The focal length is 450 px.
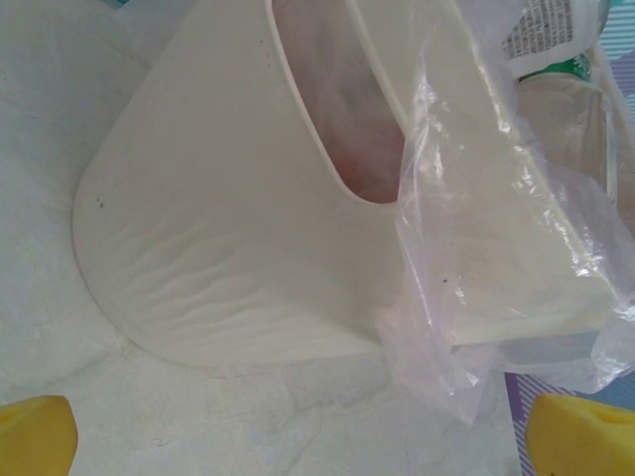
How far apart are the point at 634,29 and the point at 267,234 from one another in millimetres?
557

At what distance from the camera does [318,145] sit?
14.3cm

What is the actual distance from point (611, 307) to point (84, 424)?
29.9cm

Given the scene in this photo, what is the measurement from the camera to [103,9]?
40.0 centimetres

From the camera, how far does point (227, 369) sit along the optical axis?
37.6 cm

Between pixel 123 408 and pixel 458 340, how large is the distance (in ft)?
0.81

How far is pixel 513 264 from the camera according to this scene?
0.13 metres

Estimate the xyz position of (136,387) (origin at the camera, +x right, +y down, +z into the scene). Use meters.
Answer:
(-0.130, 0.108, 0.316)

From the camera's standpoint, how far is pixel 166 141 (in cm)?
19.8

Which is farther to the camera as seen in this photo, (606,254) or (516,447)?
(516,447)

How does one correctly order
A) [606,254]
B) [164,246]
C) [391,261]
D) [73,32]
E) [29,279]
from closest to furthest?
[606,254], [391,261], [164,246], [29,279], [73,32]

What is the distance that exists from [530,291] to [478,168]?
0.140ft

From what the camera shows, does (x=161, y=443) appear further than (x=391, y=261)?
Yes

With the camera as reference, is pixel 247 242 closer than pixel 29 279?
Yes

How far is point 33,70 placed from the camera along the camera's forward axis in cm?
33.6

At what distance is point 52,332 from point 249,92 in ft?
0.76

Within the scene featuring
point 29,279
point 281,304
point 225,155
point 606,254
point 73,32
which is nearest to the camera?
point 606,254

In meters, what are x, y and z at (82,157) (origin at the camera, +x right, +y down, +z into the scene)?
(-0.182, -0.062, 0.341)

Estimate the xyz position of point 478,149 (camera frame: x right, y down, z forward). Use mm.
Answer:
(42, -23, 120)

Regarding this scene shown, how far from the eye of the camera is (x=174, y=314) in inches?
10.08

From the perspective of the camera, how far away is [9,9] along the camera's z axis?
0.34 meters

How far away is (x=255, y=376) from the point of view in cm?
39.3

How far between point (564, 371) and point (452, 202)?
0.09 meters
